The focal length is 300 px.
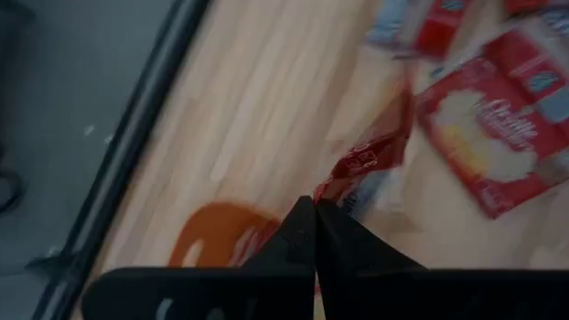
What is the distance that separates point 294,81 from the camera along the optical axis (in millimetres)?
422

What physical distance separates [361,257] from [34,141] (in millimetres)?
2292

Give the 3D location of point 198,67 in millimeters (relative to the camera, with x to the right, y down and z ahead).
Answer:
(-138, -150, 481)

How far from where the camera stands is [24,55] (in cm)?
198.2

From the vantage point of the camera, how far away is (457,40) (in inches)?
14.02

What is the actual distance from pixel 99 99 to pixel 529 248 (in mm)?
1952

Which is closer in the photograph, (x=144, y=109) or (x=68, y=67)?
(x=144, y=109)

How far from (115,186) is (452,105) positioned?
49.3 cm

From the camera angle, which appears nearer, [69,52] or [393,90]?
[393,90]

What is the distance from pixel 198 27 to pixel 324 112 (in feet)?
0.891

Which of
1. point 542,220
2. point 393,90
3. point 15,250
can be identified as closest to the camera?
point 542,220

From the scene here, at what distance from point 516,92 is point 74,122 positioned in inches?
79.77

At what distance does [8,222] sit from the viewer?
1705 mm

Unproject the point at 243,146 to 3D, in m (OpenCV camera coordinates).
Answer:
(-0.058, -0.019, 0.427)

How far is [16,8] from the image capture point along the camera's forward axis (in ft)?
6.885

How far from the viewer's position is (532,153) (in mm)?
307

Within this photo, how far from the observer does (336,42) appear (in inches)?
16.27

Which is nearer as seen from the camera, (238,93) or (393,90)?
(393,90)

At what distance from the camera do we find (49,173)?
1.682 meters

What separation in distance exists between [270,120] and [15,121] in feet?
7.276

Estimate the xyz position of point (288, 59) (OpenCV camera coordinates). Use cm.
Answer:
(0.6, -14.6, 43.2)

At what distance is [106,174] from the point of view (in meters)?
0.487

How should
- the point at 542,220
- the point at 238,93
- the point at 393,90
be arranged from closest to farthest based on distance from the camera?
1. the point at 542,220
2. the point at 393,90
3. the point at 238,93
